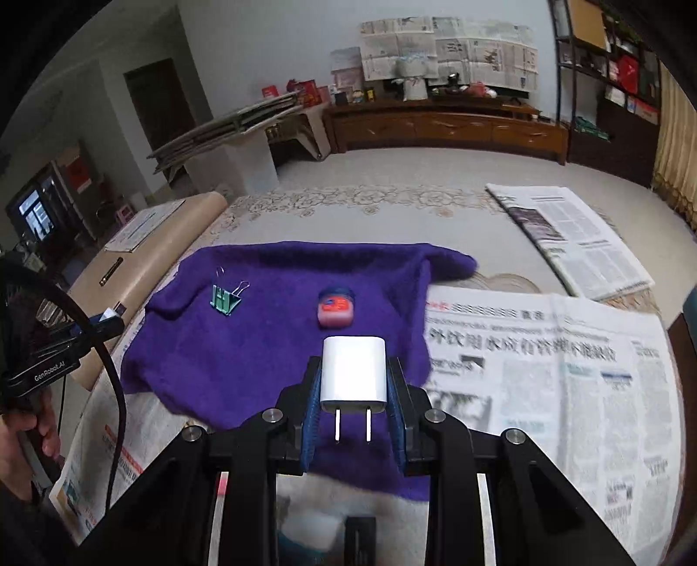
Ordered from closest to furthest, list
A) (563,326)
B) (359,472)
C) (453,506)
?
(453,506)
(359,472)
(563,326)

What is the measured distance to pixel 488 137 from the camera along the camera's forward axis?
144.9 cm

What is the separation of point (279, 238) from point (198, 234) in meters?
0.23

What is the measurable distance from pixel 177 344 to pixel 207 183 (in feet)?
5.15

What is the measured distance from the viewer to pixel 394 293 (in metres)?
0.26

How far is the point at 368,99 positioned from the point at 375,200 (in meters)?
1.70

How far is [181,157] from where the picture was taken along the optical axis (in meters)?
1.17

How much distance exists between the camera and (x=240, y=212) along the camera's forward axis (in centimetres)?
50.4

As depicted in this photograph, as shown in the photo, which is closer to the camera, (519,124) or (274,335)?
(274,335)

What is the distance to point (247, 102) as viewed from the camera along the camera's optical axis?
1990 millimetres

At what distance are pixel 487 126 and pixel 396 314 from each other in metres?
1.87

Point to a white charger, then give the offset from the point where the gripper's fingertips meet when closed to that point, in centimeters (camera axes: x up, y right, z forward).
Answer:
[354, 374], offset (0.7, -0.1, -2.8)

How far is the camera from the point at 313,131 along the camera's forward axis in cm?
169.8

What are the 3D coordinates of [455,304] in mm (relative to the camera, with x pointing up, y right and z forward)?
(-6, 100, 253)

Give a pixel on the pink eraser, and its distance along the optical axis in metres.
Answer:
[335,310], 0.245 metres

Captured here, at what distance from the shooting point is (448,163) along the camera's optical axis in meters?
1.46

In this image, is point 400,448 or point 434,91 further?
point 434,91

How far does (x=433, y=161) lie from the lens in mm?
1505

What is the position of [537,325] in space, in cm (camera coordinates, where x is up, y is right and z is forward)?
(-2.7, 17.4, 21.1)
